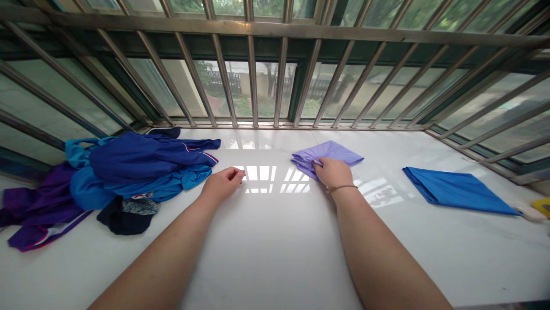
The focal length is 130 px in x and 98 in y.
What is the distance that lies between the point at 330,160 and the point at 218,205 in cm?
34.0

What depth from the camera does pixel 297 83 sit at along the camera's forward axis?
1.817ft

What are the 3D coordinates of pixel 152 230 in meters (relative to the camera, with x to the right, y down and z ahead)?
(-0.280, 0.248, 0.313)

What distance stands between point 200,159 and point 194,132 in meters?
0.310

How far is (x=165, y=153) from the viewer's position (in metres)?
0.358

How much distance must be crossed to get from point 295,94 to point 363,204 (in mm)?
583

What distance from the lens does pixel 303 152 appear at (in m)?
0.489

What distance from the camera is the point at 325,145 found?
0.537 m

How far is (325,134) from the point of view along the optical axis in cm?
68.3

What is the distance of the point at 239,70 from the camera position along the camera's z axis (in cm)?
575.9

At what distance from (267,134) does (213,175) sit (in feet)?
1.460

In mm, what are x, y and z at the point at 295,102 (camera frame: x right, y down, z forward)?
(112, -297, 615)

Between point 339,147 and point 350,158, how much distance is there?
0.068 metres

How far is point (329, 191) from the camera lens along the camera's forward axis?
1.129 feet

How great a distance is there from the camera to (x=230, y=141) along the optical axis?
73.9 centimetres

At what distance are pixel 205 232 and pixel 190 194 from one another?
0.156 metres

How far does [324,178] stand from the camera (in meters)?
0.377

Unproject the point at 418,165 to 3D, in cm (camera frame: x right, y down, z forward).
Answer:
(88.2, 11.4, 79.4)
